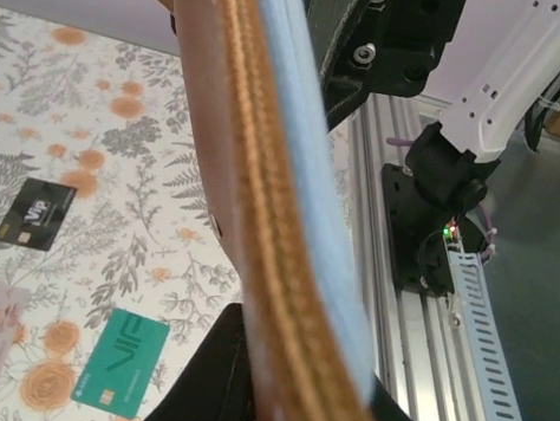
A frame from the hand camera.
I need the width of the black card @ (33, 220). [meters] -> roughly 0.052 meters
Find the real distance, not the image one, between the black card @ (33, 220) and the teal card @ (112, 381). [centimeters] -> roughly 18.3 centimeters
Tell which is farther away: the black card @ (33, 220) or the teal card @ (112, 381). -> the black card
